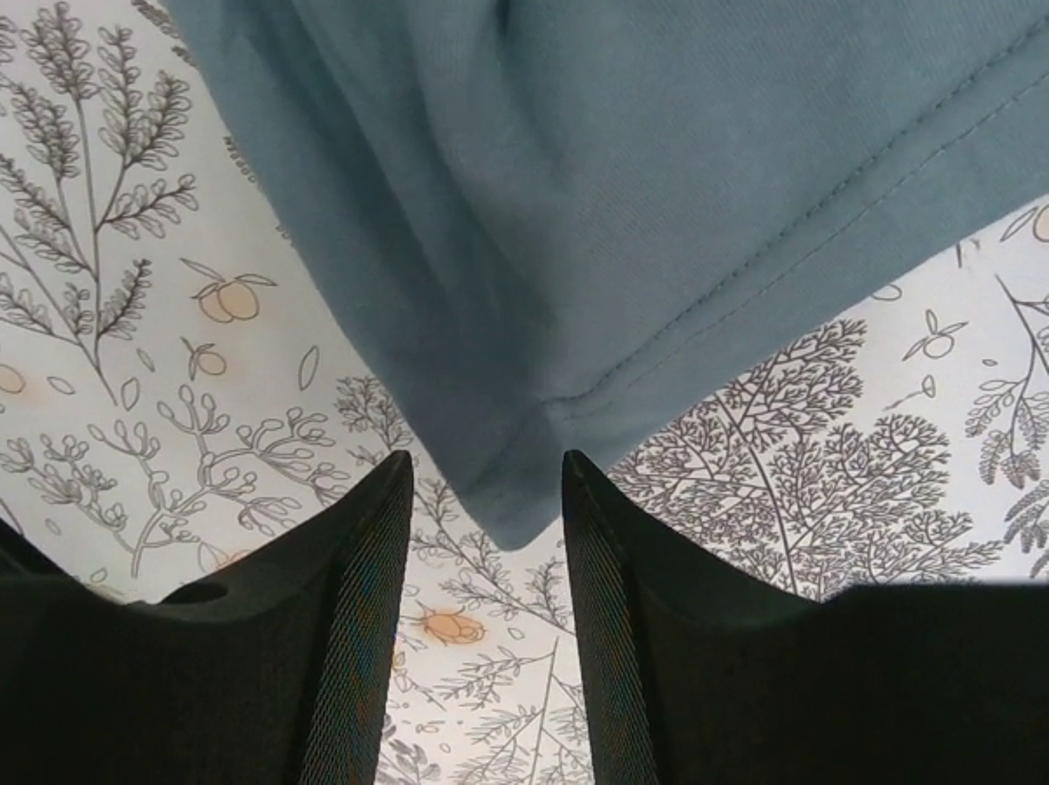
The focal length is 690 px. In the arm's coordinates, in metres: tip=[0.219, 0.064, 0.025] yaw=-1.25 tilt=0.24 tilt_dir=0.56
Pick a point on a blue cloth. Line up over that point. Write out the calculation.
Blue cloth: pixel (573, 178)
Spot straight below the gripper: (488, 425)
Offset right in the picture ≈ 0.016 m
Offset up in the picture ≈ 0.060 m
Picture right, in the arm's axes = (cos(yaw), sin(yaw)) = (cos(-1.25), sin(-1.25)) = (0.315, -0.949)
Picture up, in the arm's axes = (-sin(yaw), cos(yaw)) = (0.949, 0.315)
Move = offset right × picture right + offset up × picture up = 0.016 × (0.315, -0.949) + 0.060 × (0.949, 0.315) = (0.062, 0.004) m
Goal = tip + move = (0.219, 0.064) + (0.062, 0.004) = (0.281, 0.068) m
Distance to move = √(0.062² + 0.004²) = 0.062 m
Already lined up (within 0.02 m)? 0.062 ≥ 0.02, so no
